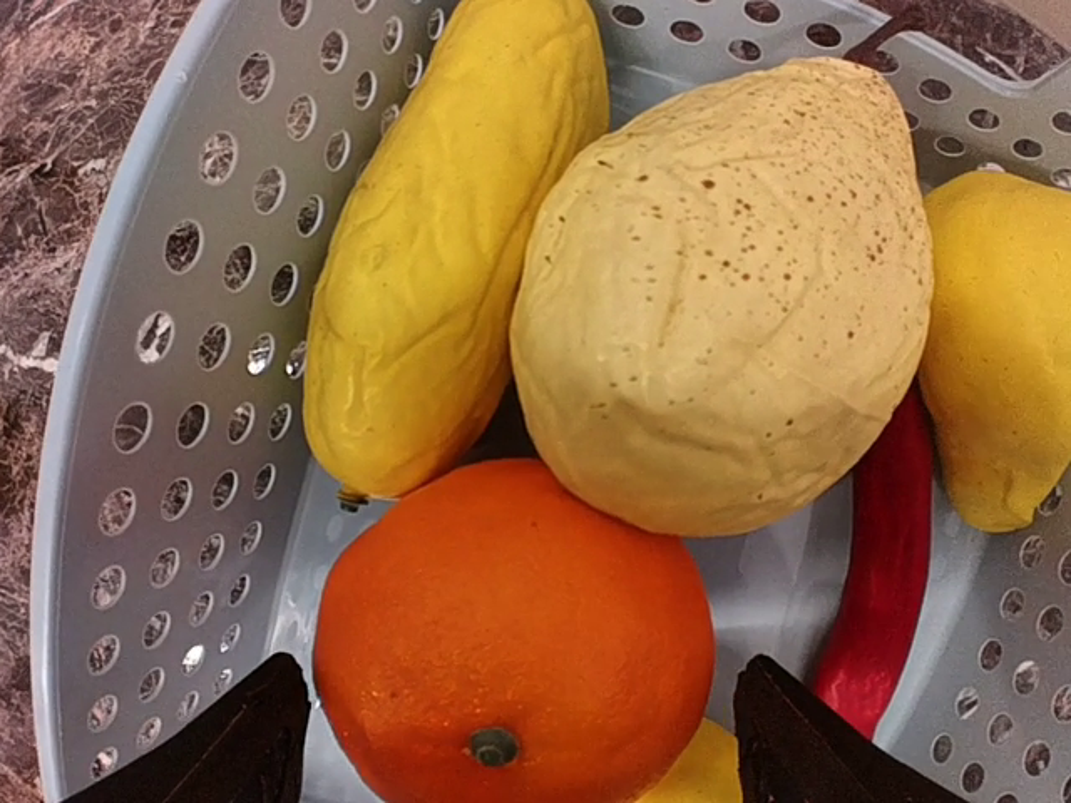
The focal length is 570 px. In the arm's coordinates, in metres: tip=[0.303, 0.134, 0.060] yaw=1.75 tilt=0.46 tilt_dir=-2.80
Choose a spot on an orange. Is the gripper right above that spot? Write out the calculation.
Orange: pixel (514, 651)
Where the gripper would land: (522, 693)
Gap right in the picture ≈ 0.000 m
Gap up in the picture ≈ 0.017 m
Picture right, in the arm's axes = (cos(yaw), sin(yaw)) = (cos(1.75), sin(1.75)) = (-0.178, 0.984)
Picture up, in the arm's axes = (-sin(yaw), cos(yaw)) = (-0.984, -0.178)
Move = gap right × picture right + gap up × picture up = 0.000 × (-0.178, 0.984) + 0.017 × (-0.984, -0.178) = (-0.017, -0.003) m
New position = tip + move = (0.303, 0.134) + (-0.017, -0.003) = (0.286, 0.131) m
Distance to move = √((-0.017)² + (-0.003)²) = 0.017 m
Lined up (within 0.02 m)? 0.017 < 0.02, so yes
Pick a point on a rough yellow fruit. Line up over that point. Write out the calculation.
Rough yellow fruit: pixel (723, 308)
Where the gripper would land: (522, 693)
Gap right in the picture ≈ 0.027 m
Gap up in the picture ≈ 0.063 m
Picture right, in the arm's axes = (cos(yaw), sin(yaw)) = (cos(1.75), sin(1.75)) = (-0.178, 0.984)
Picture up, in the arm's axes = (-sin(yaw), cos(yaw)) = (-0.984, -0.178)
Move = gap right × picture right + gap up × picture up = 0.027 × (-0.178, 0.984) + 0.063 × (-0.984, -0.178) = (-0.067, 0.015) m
New position = tip + move = (0.303, 0.134) + (-0.067, 0.015) = (0.236, 0.149) m
Distance to move = √((-0.067)² + 0.015²) = 0.069 m
Lined up before moving (within 0.02 m)? 0.069 ≥ 0.02, so no
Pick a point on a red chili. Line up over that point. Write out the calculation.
Red chili: pixel (860, 664)
Where the gripper would land: (522, 693)
Gap right in the picture ≈ 0.080 m
Gap up in the picture ≈ -0.012 m, after correcting for the viewing angle (in raw pixels, the point is above the landing spot)
Picture right, in the arm's axes = (cos(yaw), sin(yaw)) = (cos(1.75), sin(1.75)) = (-0.178, 0.984)
Picture up, in the arm's axes = (-sin(yaw), cos(yaw)) = (-0.984, -0.178)
Move = gap right × picture right + gap up × picture up = 0.080 × (-0.178, 0.984) + (-0.012) × (-0.984, -0.178) = (-0.002, 0.081) m
New position = tip + move = (0.303, 0.134) + (-0.002, 0.081) = (0.301, 0.215) m
Distance to move = √((-0.002)² + 0.081²) = 0.081 m
Lined up before moving (within 0.02 m)? 0.081 ≥ 0.02, so no
